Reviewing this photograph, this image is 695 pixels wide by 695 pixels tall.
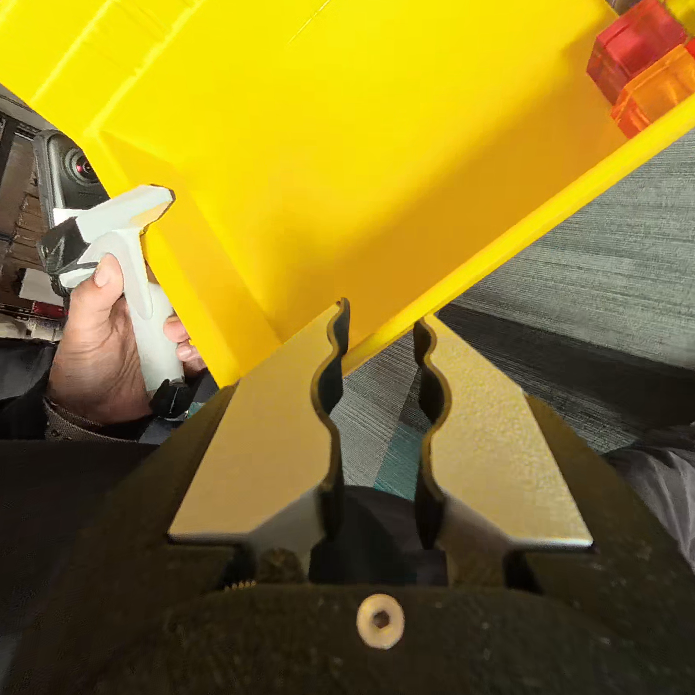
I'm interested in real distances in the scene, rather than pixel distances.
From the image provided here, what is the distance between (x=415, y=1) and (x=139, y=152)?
0.570 ft

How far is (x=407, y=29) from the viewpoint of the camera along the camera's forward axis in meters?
0.209

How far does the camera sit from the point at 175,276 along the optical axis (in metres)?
0.210

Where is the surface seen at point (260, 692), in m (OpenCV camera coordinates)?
(-0.009, 0.038, 0.045)

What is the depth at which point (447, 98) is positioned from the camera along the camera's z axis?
0.670ft

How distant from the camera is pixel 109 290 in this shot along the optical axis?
0.770 feet

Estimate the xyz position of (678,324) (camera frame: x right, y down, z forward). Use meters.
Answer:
(0.786, -0.055, 0.872)

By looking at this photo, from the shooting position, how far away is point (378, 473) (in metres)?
1.471

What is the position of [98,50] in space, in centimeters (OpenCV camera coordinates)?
(-11.4, -13.9, 19.8)

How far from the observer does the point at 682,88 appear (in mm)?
140

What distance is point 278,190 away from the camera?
24.3cm

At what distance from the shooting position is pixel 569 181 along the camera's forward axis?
0.590 ft

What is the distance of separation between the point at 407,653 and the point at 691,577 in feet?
0.143

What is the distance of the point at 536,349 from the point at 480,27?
105.2 centimetres

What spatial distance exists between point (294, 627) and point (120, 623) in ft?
0.080

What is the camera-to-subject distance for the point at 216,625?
0.051 metres

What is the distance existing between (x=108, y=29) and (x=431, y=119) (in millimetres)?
156

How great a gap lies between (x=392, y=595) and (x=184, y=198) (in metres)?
0.256
